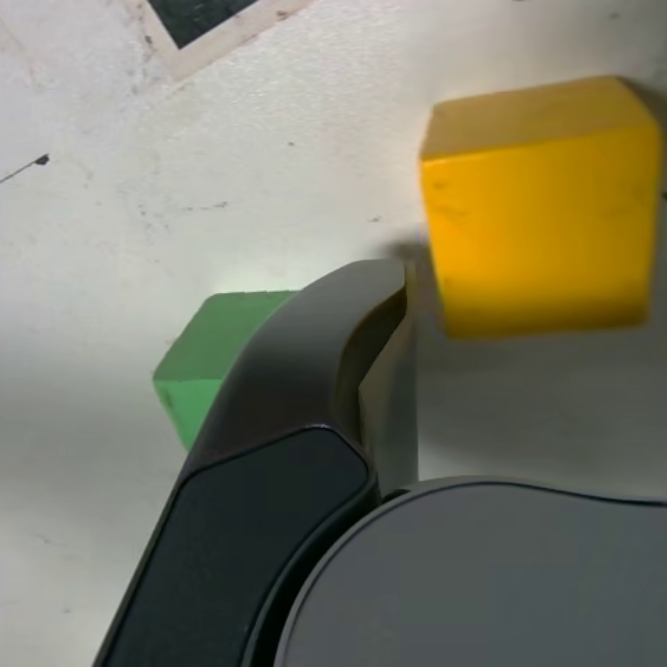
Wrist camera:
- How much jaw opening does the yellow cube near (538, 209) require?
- Side to side, the width of the yellow cube near (538, 209) is about 0.042 meters.
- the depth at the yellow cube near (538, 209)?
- By my estimate, the yellow cube near (538, 209) is 0.100 meters from the camera.
